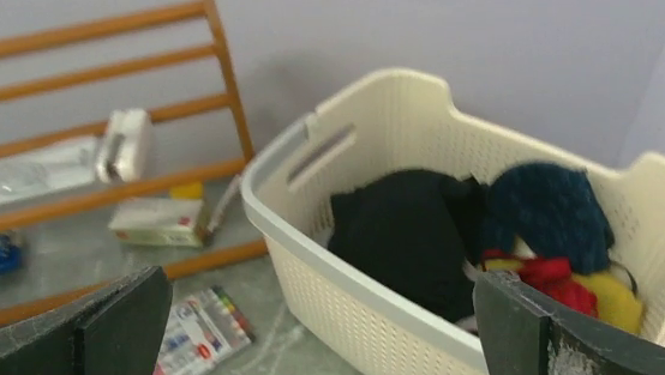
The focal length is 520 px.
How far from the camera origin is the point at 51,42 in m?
0.494

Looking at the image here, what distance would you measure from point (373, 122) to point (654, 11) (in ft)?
1.108

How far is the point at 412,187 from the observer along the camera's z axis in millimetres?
534

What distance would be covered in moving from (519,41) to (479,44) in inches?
1.81

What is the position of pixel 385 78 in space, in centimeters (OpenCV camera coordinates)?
(5.9, -12.0, 58.3)

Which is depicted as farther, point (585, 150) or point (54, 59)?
point (585, 150)

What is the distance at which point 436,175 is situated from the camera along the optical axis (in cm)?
54.2

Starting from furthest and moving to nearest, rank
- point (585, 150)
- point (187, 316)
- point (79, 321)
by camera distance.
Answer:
point (585, 150) → point (187, 316) → point (79, 321)

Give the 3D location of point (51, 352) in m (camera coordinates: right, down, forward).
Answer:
(-0.048, 0.028, 0.088)

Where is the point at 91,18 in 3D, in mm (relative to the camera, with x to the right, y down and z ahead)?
(-293, -205, 647)

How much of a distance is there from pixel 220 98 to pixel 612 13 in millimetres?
456

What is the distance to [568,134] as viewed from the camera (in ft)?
2.307

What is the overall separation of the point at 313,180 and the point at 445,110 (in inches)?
6.53

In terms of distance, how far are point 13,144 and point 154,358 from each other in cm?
57.7

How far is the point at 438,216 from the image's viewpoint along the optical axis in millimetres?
522

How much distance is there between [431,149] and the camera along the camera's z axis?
0.620 meters

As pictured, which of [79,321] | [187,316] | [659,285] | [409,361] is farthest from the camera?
[187,316]

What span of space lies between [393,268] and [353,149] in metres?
0.154

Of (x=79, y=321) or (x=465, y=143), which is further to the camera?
(x=465, y=143)

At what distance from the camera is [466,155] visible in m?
0.595

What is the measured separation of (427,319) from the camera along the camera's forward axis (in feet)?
1.177

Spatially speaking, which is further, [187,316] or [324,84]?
[324,84]

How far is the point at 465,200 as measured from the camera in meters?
0.544
